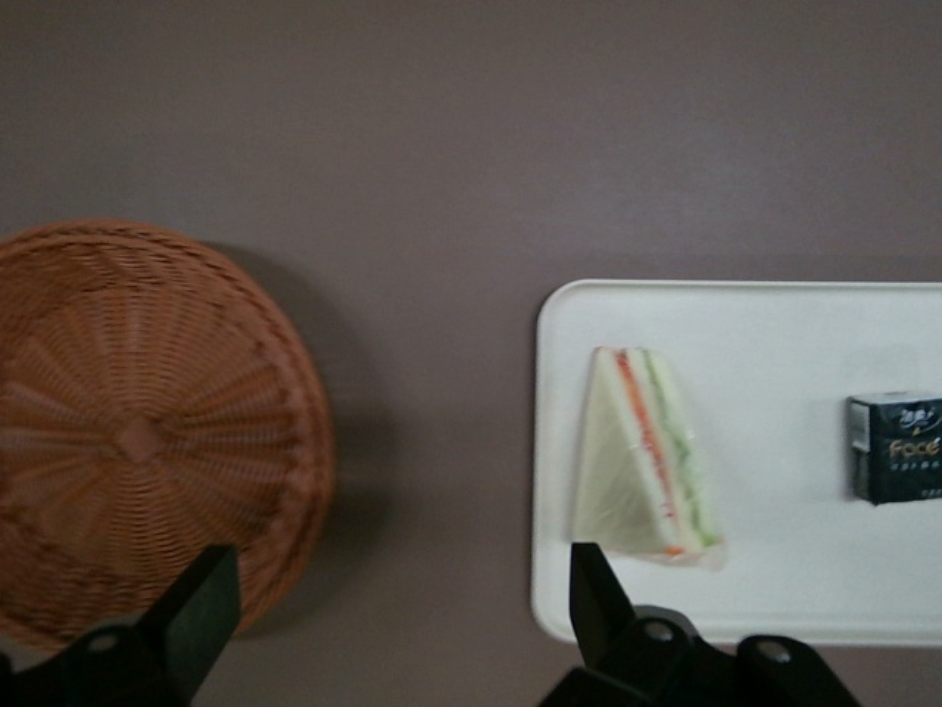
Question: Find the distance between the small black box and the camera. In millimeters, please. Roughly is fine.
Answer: Around 378 millimetres.

